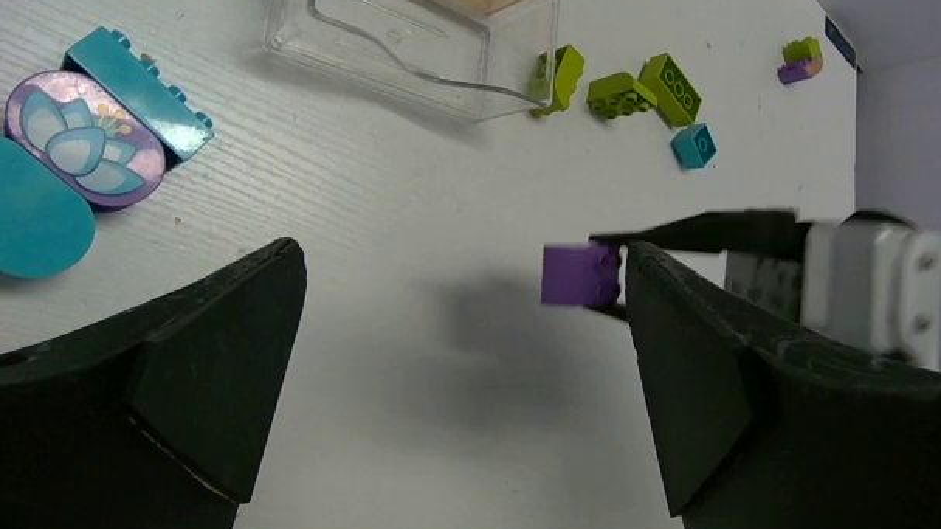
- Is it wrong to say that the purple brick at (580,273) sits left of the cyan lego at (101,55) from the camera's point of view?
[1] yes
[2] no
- [1]
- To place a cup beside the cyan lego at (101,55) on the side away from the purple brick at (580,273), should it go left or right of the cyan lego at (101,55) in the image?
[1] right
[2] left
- [2]
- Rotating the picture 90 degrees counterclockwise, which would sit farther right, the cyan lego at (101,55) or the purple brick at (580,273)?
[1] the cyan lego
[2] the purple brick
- [2]
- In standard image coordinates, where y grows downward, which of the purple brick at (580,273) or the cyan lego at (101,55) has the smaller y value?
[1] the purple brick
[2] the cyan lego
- [2]
